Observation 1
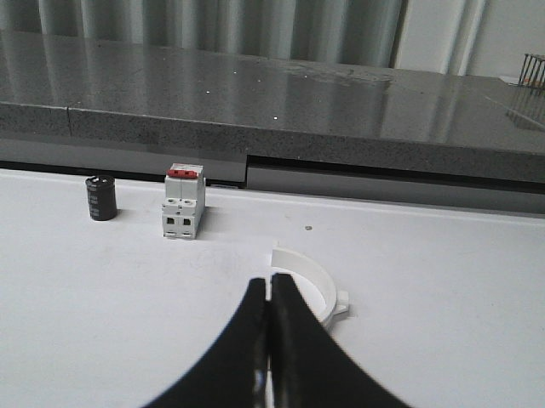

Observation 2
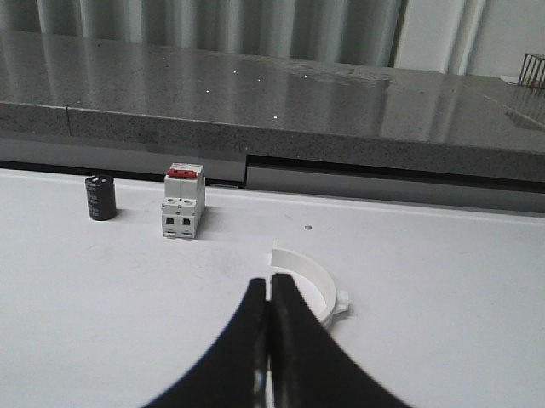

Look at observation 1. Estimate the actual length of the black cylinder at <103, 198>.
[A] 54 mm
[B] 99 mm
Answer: A
